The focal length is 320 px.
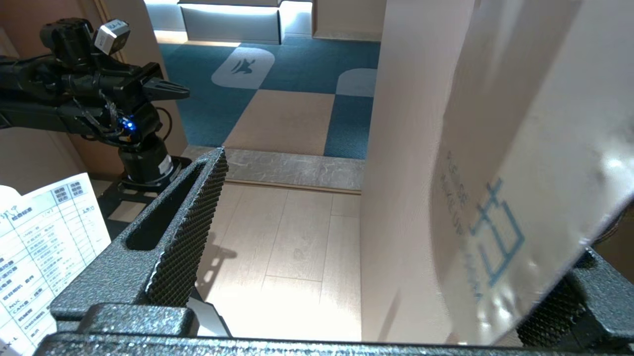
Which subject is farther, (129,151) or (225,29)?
(225,29)

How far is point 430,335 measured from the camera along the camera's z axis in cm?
32.8

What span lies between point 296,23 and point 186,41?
1025 millimetres

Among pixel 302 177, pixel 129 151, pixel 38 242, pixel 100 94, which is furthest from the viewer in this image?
pixel 302 177

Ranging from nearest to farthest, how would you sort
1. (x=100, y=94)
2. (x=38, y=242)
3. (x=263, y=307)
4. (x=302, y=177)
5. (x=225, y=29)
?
(x=38, y=242), (x=100, y=94), (x=263, y=307), (x=302, y=177), (x=225, y=29)

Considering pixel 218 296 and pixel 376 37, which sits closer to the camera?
pixel 218 296

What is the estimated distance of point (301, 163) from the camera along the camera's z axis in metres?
1.554

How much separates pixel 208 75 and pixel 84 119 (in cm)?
197.4

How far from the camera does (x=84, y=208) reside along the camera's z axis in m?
0.393

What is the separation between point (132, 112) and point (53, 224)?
0.222 m

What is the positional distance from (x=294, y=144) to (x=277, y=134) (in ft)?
0.444

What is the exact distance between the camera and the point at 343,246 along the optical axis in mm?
1188

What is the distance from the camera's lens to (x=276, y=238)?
48.35 inches

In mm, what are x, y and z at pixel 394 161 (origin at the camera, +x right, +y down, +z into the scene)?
(139, -30, 596)

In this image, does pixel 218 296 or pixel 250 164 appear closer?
pixel 218 296

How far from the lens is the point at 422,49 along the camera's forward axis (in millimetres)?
431

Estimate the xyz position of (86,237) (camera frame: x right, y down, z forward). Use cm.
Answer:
(-29.9, 7.6, 41.0)

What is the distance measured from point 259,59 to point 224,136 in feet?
3.723

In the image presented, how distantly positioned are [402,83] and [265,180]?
1.000 metres

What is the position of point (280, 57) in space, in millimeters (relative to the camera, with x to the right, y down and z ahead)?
(-318, -998, 2642)

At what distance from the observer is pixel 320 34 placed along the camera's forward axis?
120.11 inches

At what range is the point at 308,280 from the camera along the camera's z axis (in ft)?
3.571

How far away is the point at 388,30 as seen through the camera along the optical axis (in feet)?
2.523
